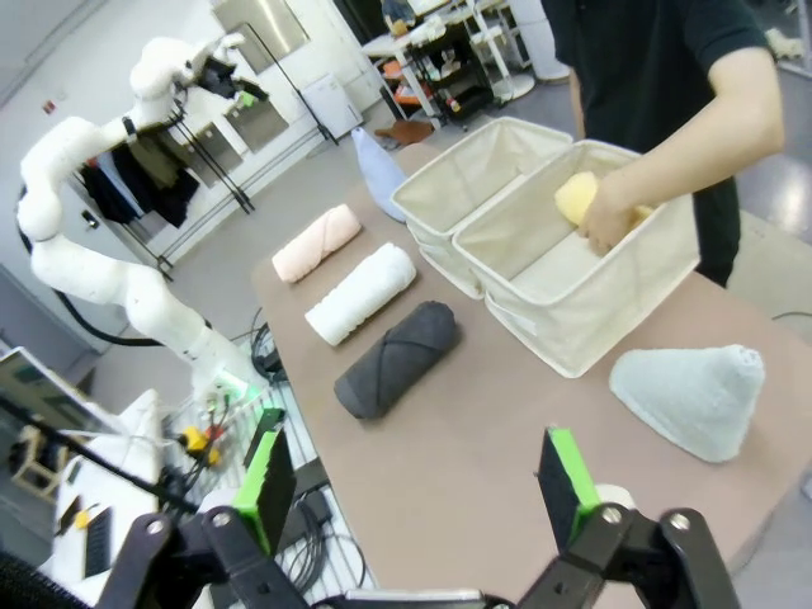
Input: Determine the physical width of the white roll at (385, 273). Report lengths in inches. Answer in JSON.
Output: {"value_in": 3.1}
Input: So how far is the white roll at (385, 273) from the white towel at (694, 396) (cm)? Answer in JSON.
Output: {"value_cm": 55.3}
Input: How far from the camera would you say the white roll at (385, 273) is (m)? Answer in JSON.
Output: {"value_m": 0.798}
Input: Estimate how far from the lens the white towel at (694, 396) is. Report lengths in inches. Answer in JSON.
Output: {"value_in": 14.0}
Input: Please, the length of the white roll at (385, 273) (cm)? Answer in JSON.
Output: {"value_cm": 20.9}
